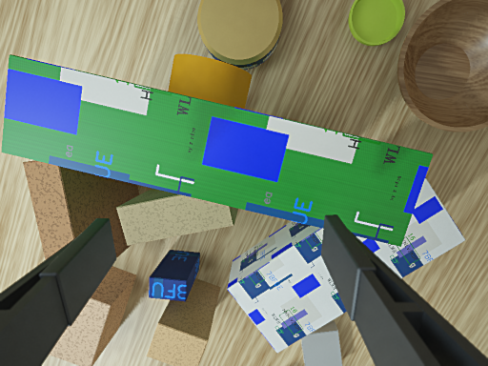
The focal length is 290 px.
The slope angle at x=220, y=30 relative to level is 0 degrees.
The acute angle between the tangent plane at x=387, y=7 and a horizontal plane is 0 degrees.
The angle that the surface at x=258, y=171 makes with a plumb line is 90 degrees.
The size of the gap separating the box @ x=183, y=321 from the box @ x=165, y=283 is 7mm.
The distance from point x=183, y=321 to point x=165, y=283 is 41mm.
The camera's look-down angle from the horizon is 80 degrees.
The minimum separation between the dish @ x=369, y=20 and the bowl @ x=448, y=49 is 18mm.
